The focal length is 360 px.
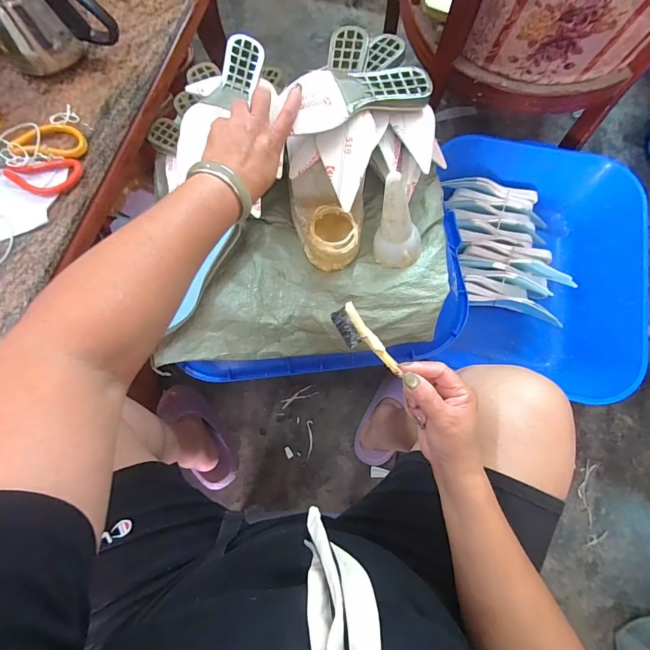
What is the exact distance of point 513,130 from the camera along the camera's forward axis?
1083mm

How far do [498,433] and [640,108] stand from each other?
1343 millimetres

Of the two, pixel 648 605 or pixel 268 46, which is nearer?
pixel 648 605

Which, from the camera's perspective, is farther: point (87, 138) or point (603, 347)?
point (603, 347)

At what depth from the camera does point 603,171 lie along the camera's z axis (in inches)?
33.44

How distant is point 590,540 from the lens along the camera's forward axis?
81.7 cm

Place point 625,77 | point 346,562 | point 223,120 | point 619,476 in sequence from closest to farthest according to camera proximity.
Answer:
point 346,562 < point 223,120 < point 625,77 < point 619,476

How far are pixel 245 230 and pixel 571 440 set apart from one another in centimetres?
52.4

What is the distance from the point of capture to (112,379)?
0.244 metres

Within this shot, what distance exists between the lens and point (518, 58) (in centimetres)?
67.6

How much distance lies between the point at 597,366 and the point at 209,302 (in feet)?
2.866

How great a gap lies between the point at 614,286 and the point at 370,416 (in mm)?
657

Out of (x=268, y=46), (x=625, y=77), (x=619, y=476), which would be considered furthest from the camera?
(x=268, y=46)

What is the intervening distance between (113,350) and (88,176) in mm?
399

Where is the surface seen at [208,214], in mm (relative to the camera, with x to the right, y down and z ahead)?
(-106, -101, 325)

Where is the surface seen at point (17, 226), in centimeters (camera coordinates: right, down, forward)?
(-42.0, -13.4, 48.6)

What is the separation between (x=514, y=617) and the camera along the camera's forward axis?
0.320 meters

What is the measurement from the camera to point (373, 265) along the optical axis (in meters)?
0.535

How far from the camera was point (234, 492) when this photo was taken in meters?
0.835

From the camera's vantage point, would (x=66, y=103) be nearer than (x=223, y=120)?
No

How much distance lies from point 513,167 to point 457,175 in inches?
5.54

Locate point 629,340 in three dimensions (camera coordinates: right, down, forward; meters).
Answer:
(0.676, 0.035, 0.788)

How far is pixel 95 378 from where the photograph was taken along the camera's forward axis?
0.742 feet
